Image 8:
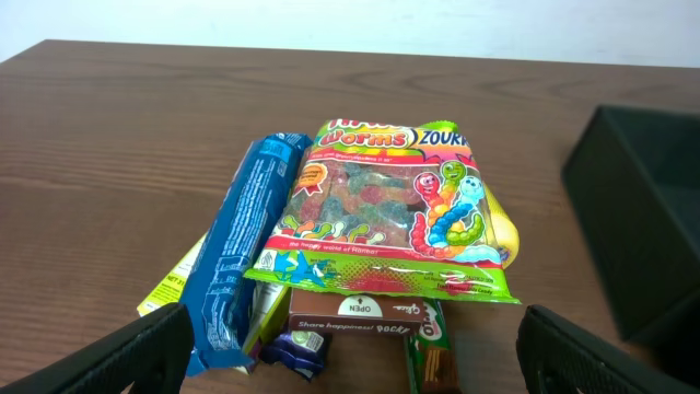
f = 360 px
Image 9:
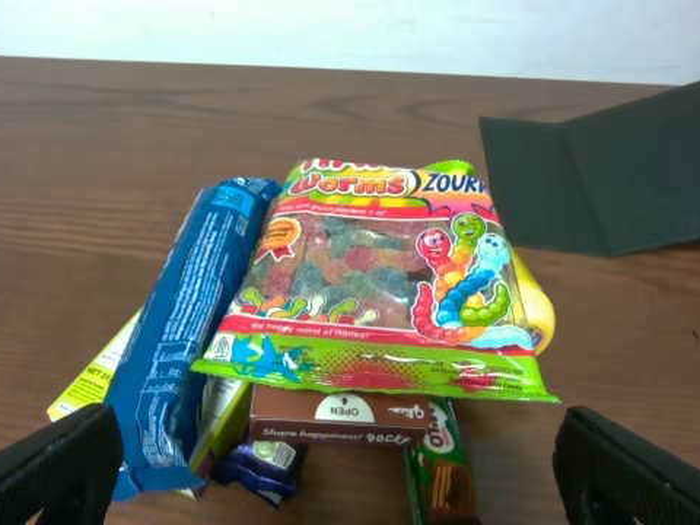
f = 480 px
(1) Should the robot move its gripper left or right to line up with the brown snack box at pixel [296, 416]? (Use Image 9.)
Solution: left
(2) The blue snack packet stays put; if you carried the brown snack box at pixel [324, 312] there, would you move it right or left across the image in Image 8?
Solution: left
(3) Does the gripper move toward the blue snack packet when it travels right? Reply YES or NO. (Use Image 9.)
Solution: NO.
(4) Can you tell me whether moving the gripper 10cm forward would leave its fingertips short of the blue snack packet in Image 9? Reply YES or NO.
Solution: NO.
